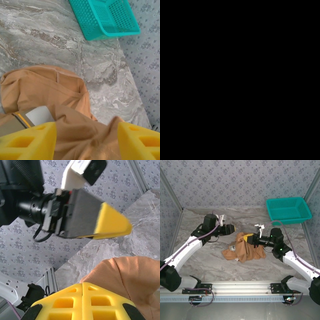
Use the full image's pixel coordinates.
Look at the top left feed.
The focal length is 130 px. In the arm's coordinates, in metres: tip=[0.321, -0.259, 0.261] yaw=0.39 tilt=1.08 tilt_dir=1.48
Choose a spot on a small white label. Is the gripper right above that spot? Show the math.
Small white label: at (40, 114)
Where the gripper would land: (8, 137)
Error right in the image ≈ 0.038 m
Error up in the image ≈ 0.043 m
Image right, in the arm's axes = (cos(yaw), sin(yaw)) = (cos(0.39), sin(0.39)) = (0.925, 0.380)
Image up, in the arm's axes = (-sin(yaw), cos(yaw)) = (-0.380, 0.925)
Move = error right * image right + error up * image up = 0.038 * (0.925, 0.380) + 0.043 * (-0.380, 0.925) = (0.019, 0.054) m
Goal = tip + move = (0.321, -0.259) + (0.019, 0.054) = (0.340, -0.205) m
Distance to move = sqrt(0.019^2 + 0.054^2) = 0.057 m
Lined up (within 0.02 m)? 0.057 >= 0.02, so no
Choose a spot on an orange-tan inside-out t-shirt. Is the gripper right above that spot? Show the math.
Orange-tan inside-out t-shirt: at (43, 90)
Where the gripper would land: (8, 137)
Error right in the image ≈ 0.055 m
Error up in the image ≈ 0.112 m
Image right, in the arm's axes = (cos(yaw), sin(yaw)) = (cos(0.39), sin(0.39)) = (0.925, 0.380)
Image up, in the arm's axes = (-sin(yaw), cos(yaw)) = (-0.380, 0.925)
Move = error right * image right + error up * image up = 0.055 * (0.925, 0.380) + 0.112 * (-0.380, 0.925) = (0.008, 0.125) m
Goal = tip + move = (0.321, -0.259) + (0.008, 0.125) = (0.329, -0.134) m
Distance to move = sqrt(0.008^2 + 0.125^2) = 0.125 m
Lined up (within 0.02 m)? 0.125 >= 0.02, so no
